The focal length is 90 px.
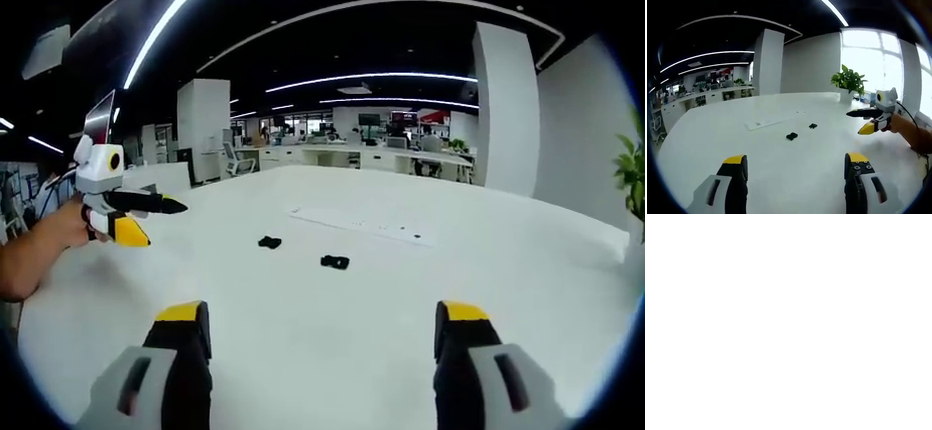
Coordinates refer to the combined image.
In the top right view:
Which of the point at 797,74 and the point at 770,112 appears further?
the point at 797,74

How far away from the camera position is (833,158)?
0.588 feet

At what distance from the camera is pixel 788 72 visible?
3416 millimetres

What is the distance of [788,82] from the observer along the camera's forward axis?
3.541 m

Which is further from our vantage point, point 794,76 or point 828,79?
point 794,76

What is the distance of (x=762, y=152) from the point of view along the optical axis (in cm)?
18.9

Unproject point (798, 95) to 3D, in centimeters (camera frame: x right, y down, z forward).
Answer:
(4.6, -18.3, 99.7)

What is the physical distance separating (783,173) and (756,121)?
0.241m

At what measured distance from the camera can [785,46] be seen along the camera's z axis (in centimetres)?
326.8

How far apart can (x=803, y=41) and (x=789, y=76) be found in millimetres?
1415

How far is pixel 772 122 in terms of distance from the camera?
1.111ft

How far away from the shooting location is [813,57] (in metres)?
2.504

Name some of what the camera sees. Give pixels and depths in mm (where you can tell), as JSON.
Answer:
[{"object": "flat white strip", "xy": [767, 121], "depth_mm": 343}, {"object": "large white table", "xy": [793, 178], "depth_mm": 133}, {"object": "potted green plant", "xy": [848, 82], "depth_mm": 712}, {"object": "white square pillar", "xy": [768, 62], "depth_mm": 2324}, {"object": "bright window", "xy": [869, 62]}]

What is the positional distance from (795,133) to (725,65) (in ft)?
20.274

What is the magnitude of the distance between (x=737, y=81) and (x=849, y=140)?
17.502 ft

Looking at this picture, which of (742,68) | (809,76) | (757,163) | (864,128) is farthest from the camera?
(742,68)

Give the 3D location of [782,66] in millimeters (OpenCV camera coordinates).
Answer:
(-489, -1906, 3604)

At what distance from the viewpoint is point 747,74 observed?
5043 mm
